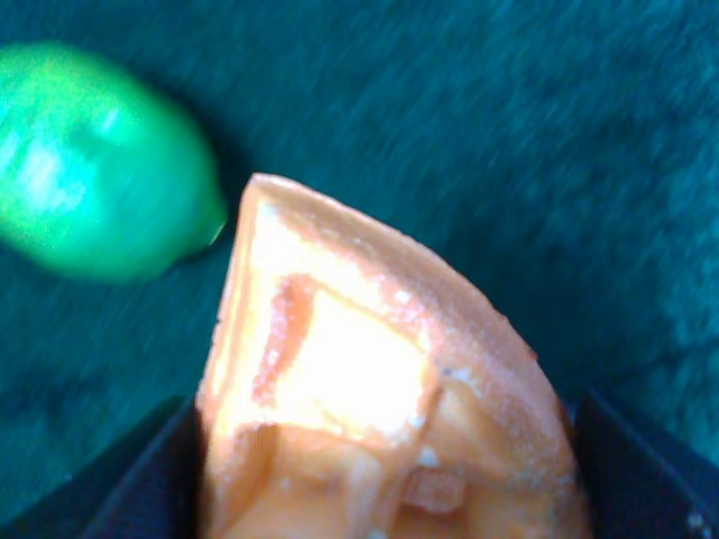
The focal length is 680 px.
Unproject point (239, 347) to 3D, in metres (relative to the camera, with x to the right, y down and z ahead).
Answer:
(-0.017, 0.010, 0.093)

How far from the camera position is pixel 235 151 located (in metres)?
0.265

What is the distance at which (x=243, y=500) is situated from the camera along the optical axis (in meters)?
0.097

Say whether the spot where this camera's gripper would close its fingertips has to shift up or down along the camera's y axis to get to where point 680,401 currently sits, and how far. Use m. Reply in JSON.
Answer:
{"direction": "down", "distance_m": 0.029}

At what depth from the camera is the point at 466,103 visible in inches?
11.18

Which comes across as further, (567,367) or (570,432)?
(567,367)

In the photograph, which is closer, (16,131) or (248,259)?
(248,259)

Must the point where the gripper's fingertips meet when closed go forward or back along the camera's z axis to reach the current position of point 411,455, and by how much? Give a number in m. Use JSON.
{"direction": "back", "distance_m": 0.029}

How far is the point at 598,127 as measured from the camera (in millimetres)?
298

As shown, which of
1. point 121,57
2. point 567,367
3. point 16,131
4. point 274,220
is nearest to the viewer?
point 274,220

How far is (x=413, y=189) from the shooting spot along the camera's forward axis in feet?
0.925

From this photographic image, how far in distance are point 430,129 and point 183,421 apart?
19.9 centimetres

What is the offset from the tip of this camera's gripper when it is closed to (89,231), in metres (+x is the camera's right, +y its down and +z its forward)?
(-0.086, -0.043, 0.081)

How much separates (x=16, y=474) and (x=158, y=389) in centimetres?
5.9

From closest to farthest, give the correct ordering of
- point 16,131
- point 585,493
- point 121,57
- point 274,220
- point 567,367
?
point 274,220 < point 585,493 < point 16,131 < point 121,57 < point 567,367

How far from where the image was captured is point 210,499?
9.8 centimetres

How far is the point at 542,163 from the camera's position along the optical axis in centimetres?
29.4

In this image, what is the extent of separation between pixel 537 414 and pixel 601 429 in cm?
1.9

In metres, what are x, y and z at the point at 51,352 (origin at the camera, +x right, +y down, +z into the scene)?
(-0.118, 0.029, 0.256)

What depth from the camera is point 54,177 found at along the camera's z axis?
0.195 metres

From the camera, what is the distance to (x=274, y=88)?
26.6cm

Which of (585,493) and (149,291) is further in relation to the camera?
(149,291)

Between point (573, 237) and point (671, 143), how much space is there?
0.062 meters

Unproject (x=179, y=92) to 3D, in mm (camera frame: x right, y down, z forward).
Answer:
(-71, -68, 259)

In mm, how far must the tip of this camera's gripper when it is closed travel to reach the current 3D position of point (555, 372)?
196

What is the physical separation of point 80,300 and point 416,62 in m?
0.161

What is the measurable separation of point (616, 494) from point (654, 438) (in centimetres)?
1.1
